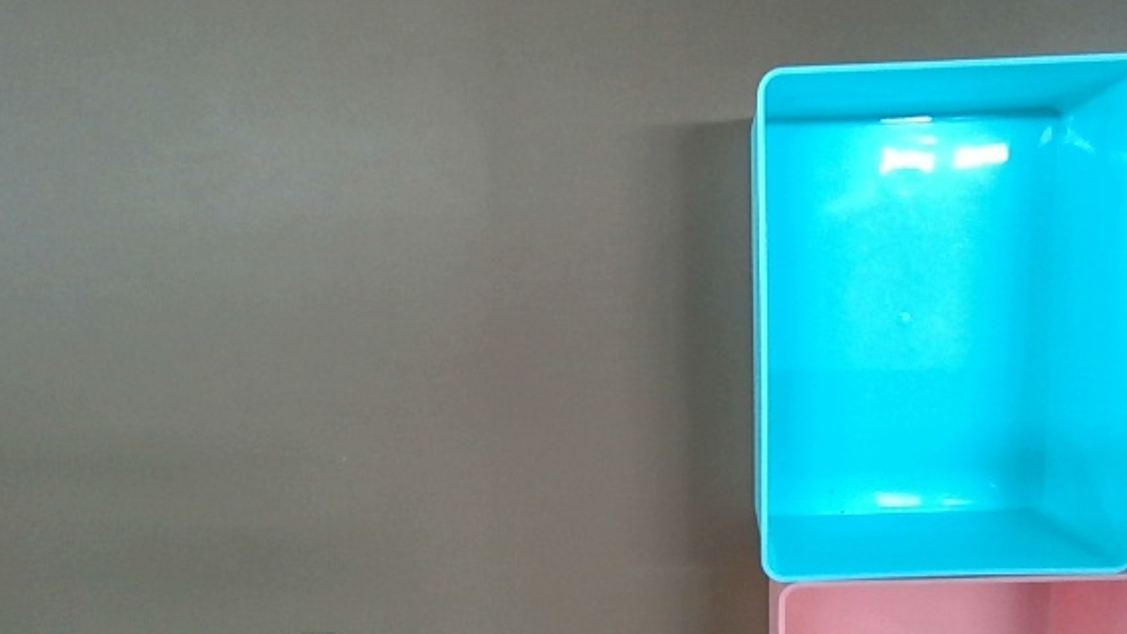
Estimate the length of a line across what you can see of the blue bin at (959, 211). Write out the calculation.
Actual size ~ 31.7 cm
Opposite edges: (959, 61), (967, 575)
Size in the image = sqrt((967 - 959)**2 + (575 - 61)**2) = 514 px
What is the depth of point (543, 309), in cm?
57.5
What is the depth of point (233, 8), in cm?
55.3
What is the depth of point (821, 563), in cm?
50.8
